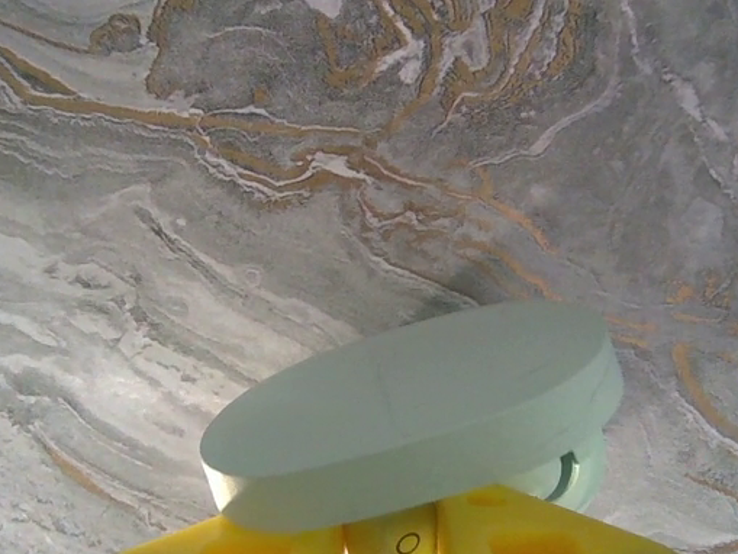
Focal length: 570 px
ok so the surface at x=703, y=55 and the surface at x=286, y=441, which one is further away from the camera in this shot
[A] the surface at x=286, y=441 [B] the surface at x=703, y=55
B
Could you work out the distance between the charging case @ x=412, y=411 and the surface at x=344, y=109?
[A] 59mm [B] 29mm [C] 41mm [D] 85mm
A
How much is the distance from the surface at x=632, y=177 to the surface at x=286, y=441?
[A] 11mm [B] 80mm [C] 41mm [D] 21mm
B
